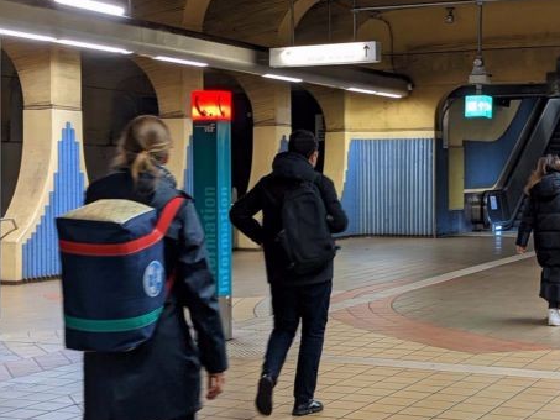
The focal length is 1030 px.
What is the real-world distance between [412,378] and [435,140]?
1418cm

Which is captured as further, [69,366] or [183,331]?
[69,366]

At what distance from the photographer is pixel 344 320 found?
30.9ft

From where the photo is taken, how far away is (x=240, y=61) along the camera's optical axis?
13.6 m

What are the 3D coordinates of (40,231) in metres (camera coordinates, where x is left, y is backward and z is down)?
(2.99, -13.03, 0.27)

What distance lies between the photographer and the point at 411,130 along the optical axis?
20.6 metres

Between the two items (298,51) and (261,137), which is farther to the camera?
(261,137)

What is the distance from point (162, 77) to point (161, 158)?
12062 millimetres

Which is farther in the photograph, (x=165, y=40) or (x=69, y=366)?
(x=165, y=40)

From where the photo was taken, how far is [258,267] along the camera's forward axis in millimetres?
14814

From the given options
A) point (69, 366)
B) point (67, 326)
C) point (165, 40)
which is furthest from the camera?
point (165, 40)

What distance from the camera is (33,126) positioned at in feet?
43.5

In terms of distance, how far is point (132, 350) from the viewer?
3.25 m

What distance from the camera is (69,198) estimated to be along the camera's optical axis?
1345cm

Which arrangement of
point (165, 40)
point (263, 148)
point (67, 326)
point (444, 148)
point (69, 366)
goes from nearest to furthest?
point (67, 326) < point (69, 366) < point (165, 40) < point (263, 148) < point (444, 148)

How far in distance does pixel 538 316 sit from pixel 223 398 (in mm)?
4273

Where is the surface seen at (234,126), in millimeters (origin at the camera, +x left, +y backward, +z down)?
(1112, -25311, -2034)

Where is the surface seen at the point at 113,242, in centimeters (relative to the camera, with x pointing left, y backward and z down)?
(51, -316, 10)

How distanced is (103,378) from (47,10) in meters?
7.53

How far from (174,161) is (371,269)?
3600 mm

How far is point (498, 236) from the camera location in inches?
751

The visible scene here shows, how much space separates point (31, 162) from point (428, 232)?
31.9 ft

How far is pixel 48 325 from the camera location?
30.4 ft
